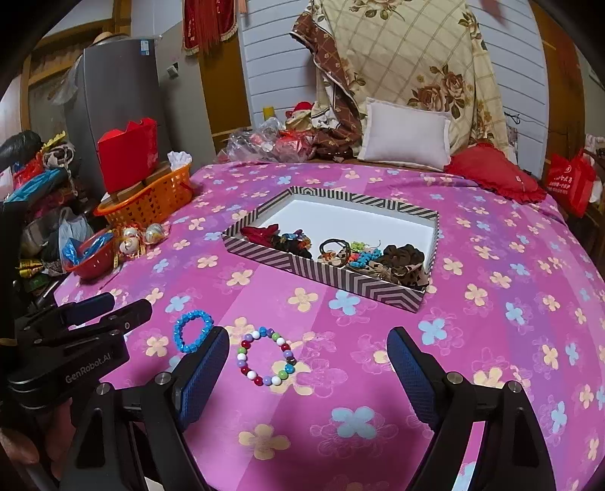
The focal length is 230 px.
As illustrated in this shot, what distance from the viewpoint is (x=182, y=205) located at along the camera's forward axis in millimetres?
626

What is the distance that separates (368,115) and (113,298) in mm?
1161

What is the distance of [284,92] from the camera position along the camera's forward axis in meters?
1.027

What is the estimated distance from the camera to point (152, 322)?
284mm

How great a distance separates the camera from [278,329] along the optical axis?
0.868 ft

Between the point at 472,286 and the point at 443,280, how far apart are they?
0.048 metres

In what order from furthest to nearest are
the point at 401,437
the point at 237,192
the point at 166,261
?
the point at 237,192 > the point at 166,261 > the point at 401,437

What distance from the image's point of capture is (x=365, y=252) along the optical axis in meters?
0.314

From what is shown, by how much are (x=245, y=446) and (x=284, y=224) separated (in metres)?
0.381

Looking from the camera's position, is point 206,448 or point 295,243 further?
point 295,243

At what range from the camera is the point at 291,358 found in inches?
8.81

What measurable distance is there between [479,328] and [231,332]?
0.305 metres

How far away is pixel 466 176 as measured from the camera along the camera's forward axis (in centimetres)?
61.1

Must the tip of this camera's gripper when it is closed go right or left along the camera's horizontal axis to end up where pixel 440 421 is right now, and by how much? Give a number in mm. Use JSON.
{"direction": "right", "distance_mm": 44}

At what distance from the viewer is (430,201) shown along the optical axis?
0.488m

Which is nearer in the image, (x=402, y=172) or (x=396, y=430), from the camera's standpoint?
(x=396, y=430)

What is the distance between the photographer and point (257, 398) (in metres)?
0.199

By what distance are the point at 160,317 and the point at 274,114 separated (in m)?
1.260

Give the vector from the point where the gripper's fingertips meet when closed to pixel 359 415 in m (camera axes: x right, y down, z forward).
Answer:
(0.049, 0.096, 0.047)

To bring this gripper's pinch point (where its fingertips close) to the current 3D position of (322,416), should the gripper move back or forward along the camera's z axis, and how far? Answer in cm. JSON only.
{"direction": "forward", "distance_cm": 5.1}

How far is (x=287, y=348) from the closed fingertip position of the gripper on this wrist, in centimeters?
12.0

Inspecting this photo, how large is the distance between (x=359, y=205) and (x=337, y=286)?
225 mm

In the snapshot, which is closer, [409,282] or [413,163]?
[409,282]

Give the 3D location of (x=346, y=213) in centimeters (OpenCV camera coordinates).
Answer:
(8.4, -10.9, 45.4)

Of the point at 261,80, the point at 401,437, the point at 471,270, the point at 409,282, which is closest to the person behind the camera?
the point at 401,437

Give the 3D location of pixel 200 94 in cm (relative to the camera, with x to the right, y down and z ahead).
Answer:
(-70.1, -117.3, 113.4)

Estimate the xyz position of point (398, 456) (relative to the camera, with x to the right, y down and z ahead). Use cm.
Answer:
(8.0, 16.0, 13.8)
